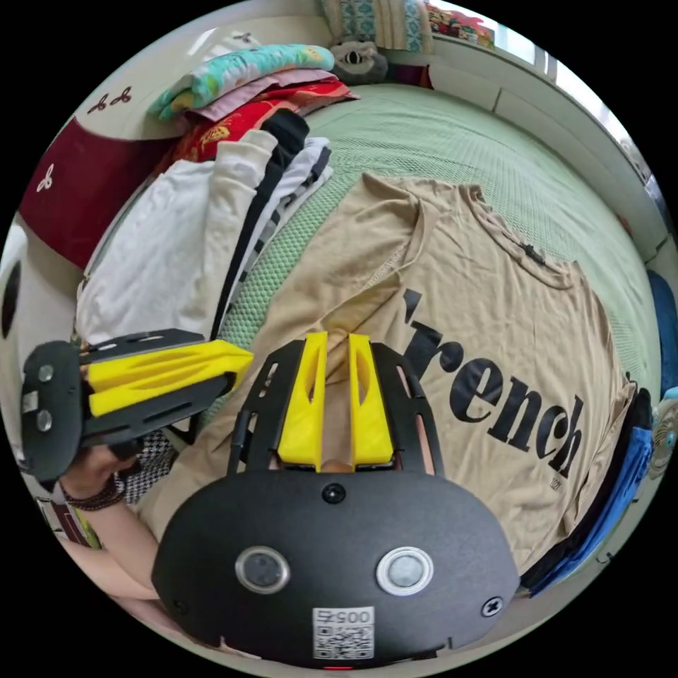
Depth difference? the spot at pixel x=433, y=264 vs. the spot at pixel x=361, y=435.
around 4.5 in
Say whether the spot at pixel x=476, y=355 sits closer to the lens than the spot at pixel x=231, y=234 does.
no
Distance of the spot at pixel x=472, y=409 from the lens?
around 6.2 in
Determine the distance from the spot at pixel x=472, y=409 to the spot at pixel x=340, y=229.
around 8.8 in
the camera and the spot at pixel x=508, y=245 more than 20 in apart?
no
Does the spot at pixel x=340, y=229 fall at a range of less than 10 in from the camera?
yes
